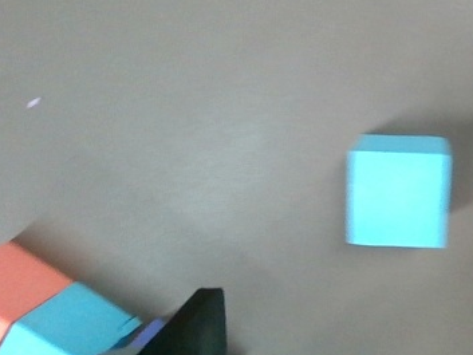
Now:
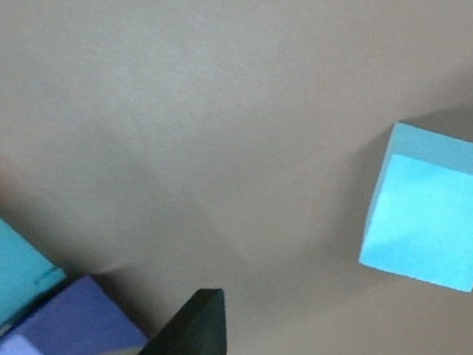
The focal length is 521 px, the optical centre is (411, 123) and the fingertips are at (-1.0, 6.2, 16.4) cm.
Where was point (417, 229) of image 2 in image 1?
[387, 205]
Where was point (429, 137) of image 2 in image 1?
[388, 139]
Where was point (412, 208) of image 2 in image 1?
[379, 190]
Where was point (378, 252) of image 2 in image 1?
[361, 230]
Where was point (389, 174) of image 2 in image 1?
[356, 169]
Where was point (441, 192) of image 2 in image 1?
[398, 171]
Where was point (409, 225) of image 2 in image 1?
[380, 204]
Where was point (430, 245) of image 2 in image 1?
[400, 215]
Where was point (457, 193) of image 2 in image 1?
[411, 169]
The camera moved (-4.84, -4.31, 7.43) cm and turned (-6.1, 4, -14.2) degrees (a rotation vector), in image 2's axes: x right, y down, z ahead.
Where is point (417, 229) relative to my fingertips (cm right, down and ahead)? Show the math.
In image 1: (387, 205)
Lens distortion: small
With the camera's turn undone = (387, 205) rotated by (6.1, -4, 14.2) degrees = (339, 137)
Disparity in y = 137 - 229 = -92 px
Pixels from centre = 137 - 123 = 14 px
Depth = (focal length * move down - pixels from centre * move ahead) / disparity = (521 * (-4.31) - 14 * 7.43) / (-92) = (-2245.51 - 104.02) / (-92) = -2349.53 / (-92) = 25.5 cm
Right of the camera = (x - centre x) * depth / focal length = (417 - 411) * 25.5 / 521 = 0.3 cm
Down from the camera = (y - centre y) * depth / focal length = (229 - 123) * 25.5 / 521 = 5.2 cm
Offset = (right, down, depth) - fingertips = (0.3, 5.2, 25.5) - (-1.0, 6.2, 16.4) = (1.3, -1.0, 9.1) cm
Between the fingers? no
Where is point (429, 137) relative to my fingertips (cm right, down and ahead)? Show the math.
In image 1: (388, 139)
Lens distortion: small
With the camera's turn undone = (388, 139) rotated by (6.1, -4, 14.2) degrees = (355, 73)
Disparity in x = 355 - 429 = -74 px
Pixels from centre = 355 - 411 = -56 px
Depth = (focal length * move right - pixels from centre * move ahead) / disparity = (521 * (-4.84) - (-56) * 7.43) / (-74) = (-2521.64 - (-416.08)) / (-74) = -2105.56 / (-74) = 28.5 cm
Right of the camera = (x - centre x) * depth / focal length = (429 - 411) * 28.5 / 521 = 1.0 cm
Down from the camera = (y - centre y) * depth / focal length = (137 - 123) * 28.5 / 521 = 0.8 cm
Offset = (right, down, depth) - fingertips = (1.0, 0.8, 28.5) - (-1.0, 6.2, 16.4) = (2.0, -5.4, 12.1) cm
Between the fingers? no
